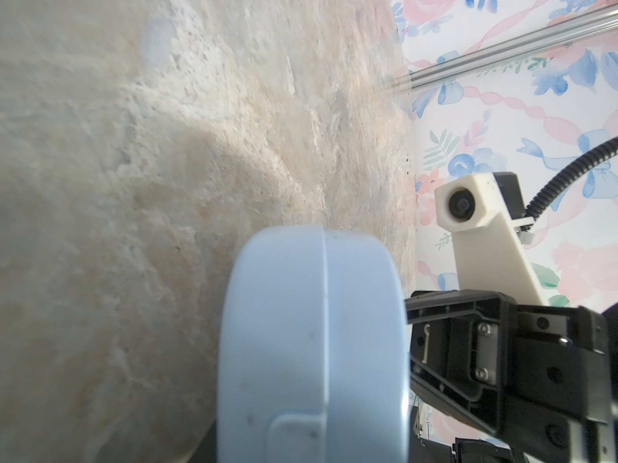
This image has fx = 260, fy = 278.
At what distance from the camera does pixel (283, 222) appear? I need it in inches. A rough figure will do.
6
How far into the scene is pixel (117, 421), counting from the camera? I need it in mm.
73
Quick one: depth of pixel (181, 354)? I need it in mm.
90
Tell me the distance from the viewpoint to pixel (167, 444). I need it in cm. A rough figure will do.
8
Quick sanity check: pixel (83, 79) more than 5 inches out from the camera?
No.
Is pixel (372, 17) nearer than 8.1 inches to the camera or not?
No.
